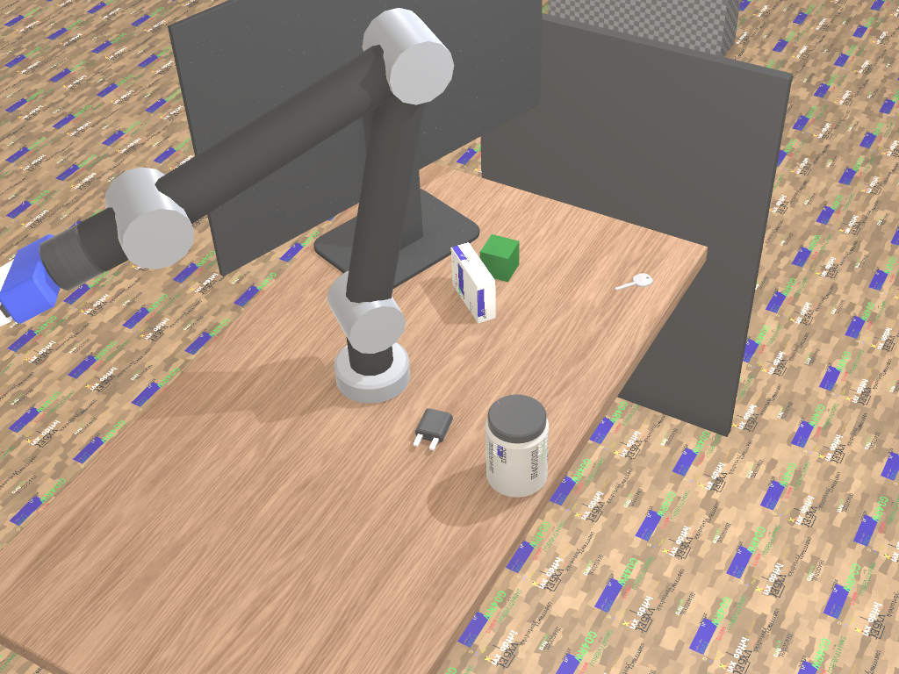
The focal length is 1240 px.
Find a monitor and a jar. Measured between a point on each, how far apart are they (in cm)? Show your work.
Monitor: at (304, 46), depth: about 159.6 cm
Jar: at (516, 446), depth: about 147.7 cm
Offset across the image: about 57.0 cm
Depth offset = 159.6 - 147.7 = 11.9 cm
Total distance = sqrt(offset across the image^2 + depth offset^2) = sqrt(57.0^2 + 11.9^2) = 58.2 cm
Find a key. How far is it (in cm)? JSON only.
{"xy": [638, 281], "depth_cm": 183.2}
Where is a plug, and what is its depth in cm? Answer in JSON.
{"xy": [433, 426], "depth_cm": 161.3}
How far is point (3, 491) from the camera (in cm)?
250.3
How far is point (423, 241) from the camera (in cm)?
190.7
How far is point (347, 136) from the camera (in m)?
1.73
